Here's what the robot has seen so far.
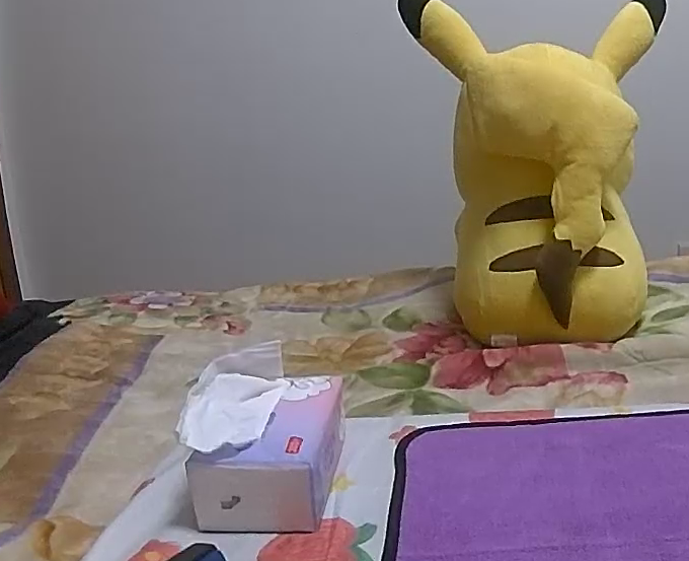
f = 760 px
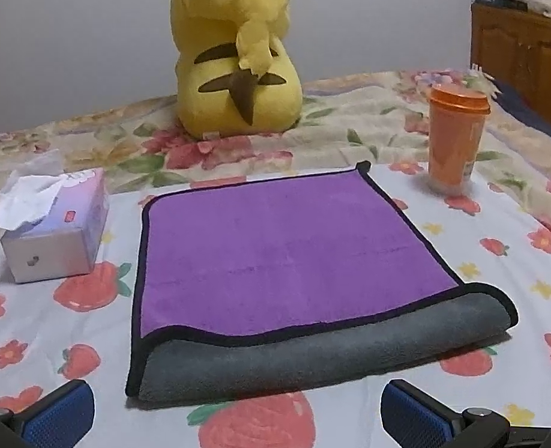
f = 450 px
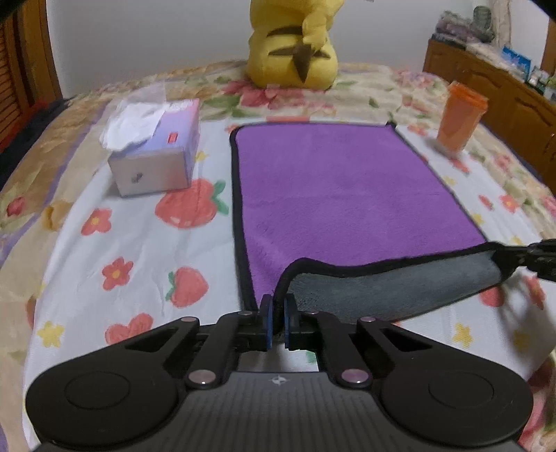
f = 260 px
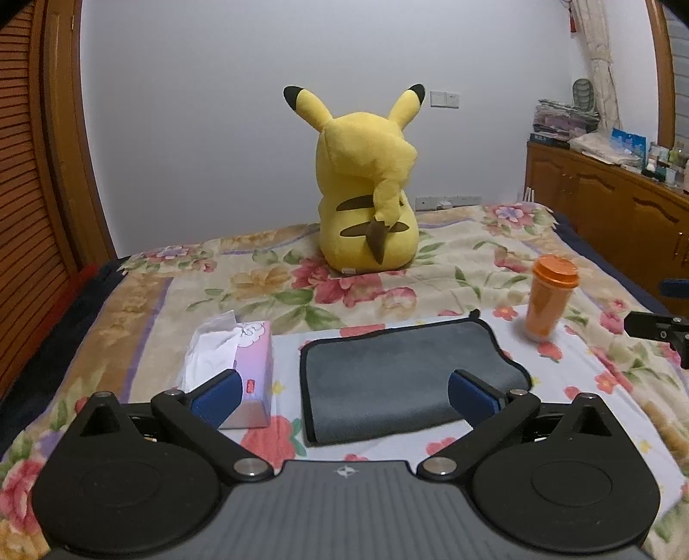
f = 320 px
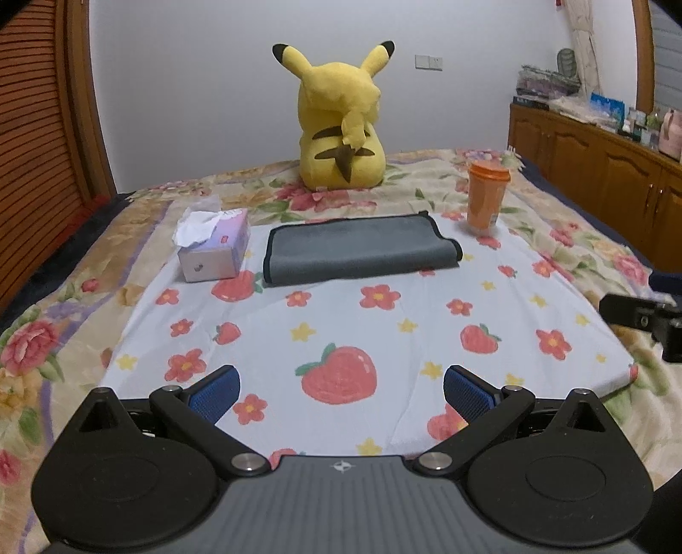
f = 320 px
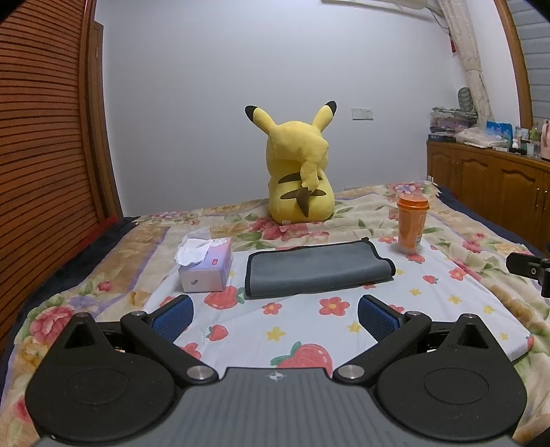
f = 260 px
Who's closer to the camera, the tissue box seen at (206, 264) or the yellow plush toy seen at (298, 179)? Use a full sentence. Checking the tissue box seen at (206, 264) against the yellow plush toy seen at (298, 179), the one with less depth is the tissue box.
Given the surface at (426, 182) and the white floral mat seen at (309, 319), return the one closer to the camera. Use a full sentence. Of the surface at (426, 182) and the white floral mat seen at (309, 319), the camera is closer to the white floral mat seen at (309, 319).
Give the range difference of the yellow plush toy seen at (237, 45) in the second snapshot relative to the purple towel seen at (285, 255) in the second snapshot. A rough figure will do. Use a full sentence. The front-to-back separation from the purple towel seen at (285, 255) in the second snapshot back to the yellow plush toy seen at (237, 45) in the second snapshot is 28 centimetres.
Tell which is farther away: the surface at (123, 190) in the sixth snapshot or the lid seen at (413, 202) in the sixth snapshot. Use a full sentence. In terms of distance to the camera, between the surface at (123, 190) in the sixth snapshot and the lid seen at (413, 202) in the sixth snapshot the larger belongs to the surface at (123, 190) in the sixth snapshot.
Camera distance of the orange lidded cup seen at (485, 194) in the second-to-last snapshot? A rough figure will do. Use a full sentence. The range from the camera to the orange lidded cup seen at (485, 194) in the second-to-last snapshot is 51 centimetres.
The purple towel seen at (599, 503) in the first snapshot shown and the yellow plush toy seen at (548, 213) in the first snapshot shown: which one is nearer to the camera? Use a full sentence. Between the purple towel seen at (599, 503) in the first snapshot shown and the yellow plush toy seen at (548, 213) in the first snapshot shown, the one more in the foreground is the purple towel.
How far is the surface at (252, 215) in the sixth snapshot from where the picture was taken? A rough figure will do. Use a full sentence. The z-distance from the camera to the surface at (252, 215) in the sixth snapshot is 100 centimetres.
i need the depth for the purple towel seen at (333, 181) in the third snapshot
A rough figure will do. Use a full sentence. Seen from the camera, the purple towel seen at (333, 181) in the third snapshot lies at a depth of 29 centimetres.
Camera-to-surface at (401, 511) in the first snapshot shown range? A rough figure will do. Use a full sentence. Looking through the camera, the surface at (401, 511) in the first snapshot shown is about 51 centimetres away.
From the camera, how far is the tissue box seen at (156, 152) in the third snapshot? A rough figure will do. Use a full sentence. Looking through the camera, the tissue box seen at (156, 152) in the third snapshot is about 23 centimetres away.
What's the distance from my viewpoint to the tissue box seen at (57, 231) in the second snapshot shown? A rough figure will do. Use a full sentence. The distance between the lens and the tissue box seen at (57, 231) in the second snapshot shown is 40 centimetres.
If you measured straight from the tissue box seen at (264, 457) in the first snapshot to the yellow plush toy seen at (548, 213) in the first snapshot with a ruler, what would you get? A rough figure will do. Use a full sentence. The tissue box seen at (264, 457) in the first snapshot and the yellow plush toy seen at (548, 213) in the first snapshot sit about 48 centimetres from each other.
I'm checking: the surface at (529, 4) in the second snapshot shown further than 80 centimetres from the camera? Yes.
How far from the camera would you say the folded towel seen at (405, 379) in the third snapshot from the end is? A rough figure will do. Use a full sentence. As far as I can tell, the folded towel seen at (405, 379) in the third snapshot from the end is 41 centimetres from the camera.
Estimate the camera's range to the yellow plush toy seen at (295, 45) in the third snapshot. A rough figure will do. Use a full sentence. The yellow plush toy seen at (295, 45) in the third snapshot appears at a camera distance of 47 centimetres.
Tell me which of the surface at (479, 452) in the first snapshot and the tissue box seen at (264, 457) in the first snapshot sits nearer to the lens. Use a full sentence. Out of the surface at (479, 452) in the first snapshot and the tissue box seen at (264, 457) in the first snapshot, closest to the camera is the tissue box seen at (264, 457) in the first snapshot.
